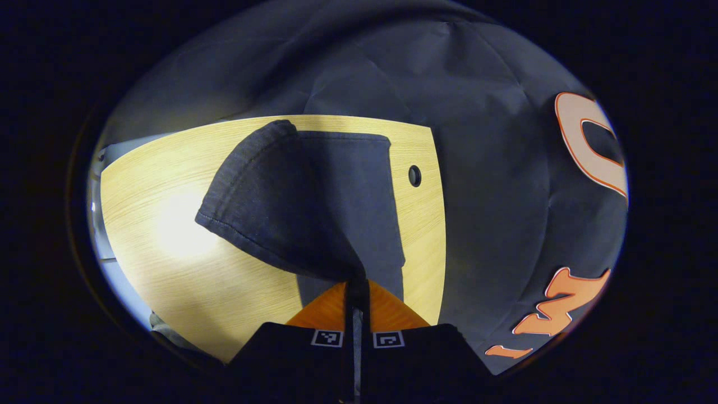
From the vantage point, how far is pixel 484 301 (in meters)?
0.435

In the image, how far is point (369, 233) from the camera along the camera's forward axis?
13.47 inches

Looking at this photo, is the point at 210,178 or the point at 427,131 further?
the point at 427,131

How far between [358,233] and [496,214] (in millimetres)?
406

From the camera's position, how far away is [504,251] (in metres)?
0.382

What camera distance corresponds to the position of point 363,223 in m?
0.331

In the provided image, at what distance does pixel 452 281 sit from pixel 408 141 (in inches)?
23.96

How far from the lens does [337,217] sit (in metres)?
0.296

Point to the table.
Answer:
(168,185)

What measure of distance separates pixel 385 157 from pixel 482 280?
1.830ft

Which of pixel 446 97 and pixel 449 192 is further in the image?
pixel 449 192

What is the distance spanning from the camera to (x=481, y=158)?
41.9 cm

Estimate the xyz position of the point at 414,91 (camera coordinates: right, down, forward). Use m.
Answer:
(0.185, -0.429, 0.460)

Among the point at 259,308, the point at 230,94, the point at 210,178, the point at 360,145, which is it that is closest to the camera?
the point at 210,178

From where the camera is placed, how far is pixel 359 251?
32.7cm

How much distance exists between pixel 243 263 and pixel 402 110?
0.659m

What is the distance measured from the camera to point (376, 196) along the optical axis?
0.349m

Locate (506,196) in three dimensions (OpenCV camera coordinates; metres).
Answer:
(0.407, -0.026, 0.367)
